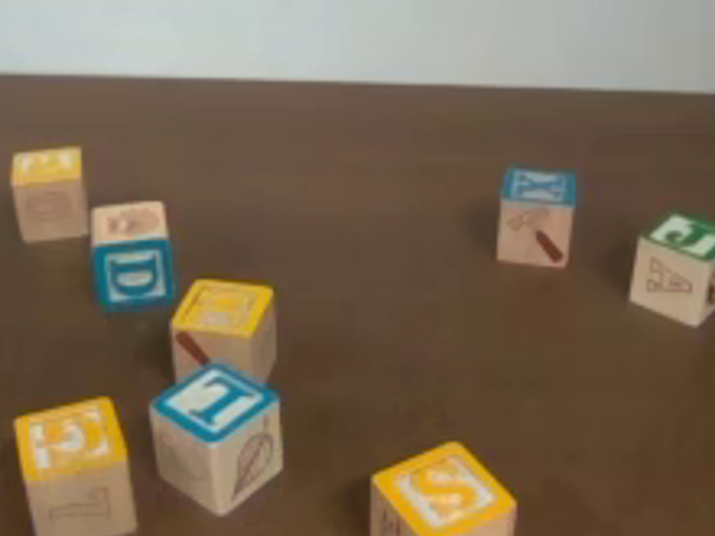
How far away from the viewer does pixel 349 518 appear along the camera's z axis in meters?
0.341

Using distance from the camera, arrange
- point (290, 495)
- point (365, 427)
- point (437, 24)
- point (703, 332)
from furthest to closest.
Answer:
point (437, 24), point (703, 332), point (365, 427), point (290, 495)

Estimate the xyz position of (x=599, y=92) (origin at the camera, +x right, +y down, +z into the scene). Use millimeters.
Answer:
(145, -105, 629)

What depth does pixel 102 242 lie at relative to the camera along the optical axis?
16.77 inches

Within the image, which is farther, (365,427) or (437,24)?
(437,24)

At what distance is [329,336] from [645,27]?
309 millimetres

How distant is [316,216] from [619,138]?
0.602 feet

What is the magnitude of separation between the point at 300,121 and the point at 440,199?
0.117 m

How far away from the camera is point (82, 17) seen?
2.059ft

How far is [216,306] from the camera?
0.386m

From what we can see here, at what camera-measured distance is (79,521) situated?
326 millimetres

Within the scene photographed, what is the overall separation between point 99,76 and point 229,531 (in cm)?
39.0

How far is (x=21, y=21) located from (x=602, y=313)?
39.9cm

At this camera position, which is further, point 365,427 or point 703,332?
point 703,332

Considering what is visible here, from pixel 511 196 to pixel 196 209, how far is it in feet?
0.500

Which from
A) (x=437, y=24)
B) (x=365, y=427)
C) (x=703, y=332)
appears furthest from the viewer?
(x=437, y=24)

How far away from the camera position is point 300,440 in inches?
14.65

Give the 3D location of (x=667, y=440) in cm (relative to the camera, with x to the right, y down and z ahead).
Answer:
(10.8, 5.9, 37.4)

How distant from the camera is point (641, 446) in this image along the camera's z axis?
0.371 meters

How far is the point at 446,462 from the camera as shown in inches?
12.49

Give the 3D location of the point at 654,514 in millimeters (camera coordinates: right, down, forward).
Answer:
(95, 78, 344)

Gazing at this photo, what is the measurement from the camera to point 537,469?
36.1 cm
